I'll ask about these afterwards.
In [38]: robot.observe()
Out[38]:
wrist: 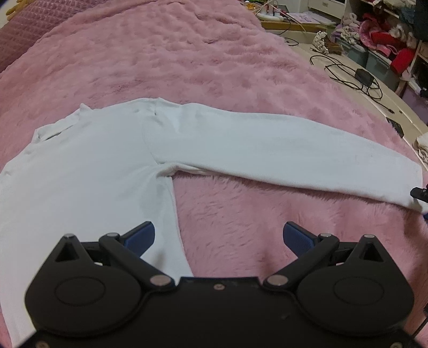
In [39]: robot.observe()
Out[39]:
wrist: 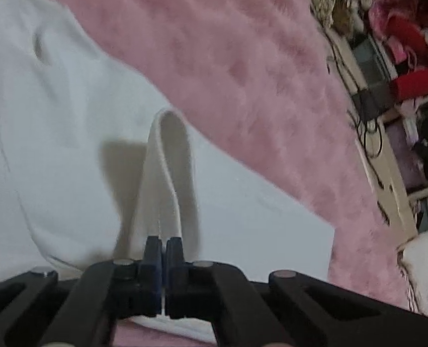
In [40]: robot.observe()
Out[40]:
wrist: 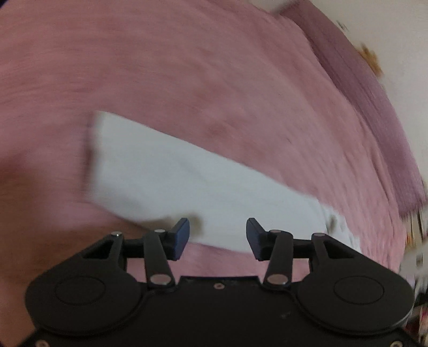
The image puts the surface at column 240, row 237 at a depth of 9.4 in.
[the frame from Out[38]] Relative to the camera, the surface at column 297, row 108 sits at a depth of 12.6 in.
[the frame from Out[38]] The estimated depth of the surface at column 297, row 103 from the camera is 13.0 in.
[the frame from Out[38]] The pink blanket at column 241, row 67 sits 15.7 in from the camera.
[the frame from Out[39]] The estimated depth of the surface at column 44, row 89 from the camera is 7.4 in.
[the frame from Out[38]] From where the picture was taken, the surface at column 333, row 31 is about 49.4 in away.
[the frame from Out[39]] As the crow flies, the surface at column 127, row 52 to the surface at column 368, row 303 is 8.7 in.
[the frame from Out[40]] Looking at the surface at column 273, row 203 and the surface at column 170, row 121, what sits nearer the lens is the surface at column 170, row 121.
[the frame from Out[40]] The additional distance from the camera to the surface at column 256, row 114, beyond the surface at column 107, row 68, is 8.5 in.
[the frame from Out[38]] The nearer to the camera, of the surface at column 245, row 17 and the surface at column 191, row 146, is the surface at column 191, row 146.
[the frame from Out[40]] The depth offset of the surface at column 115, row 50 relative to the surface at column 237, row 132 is -4.7 in.
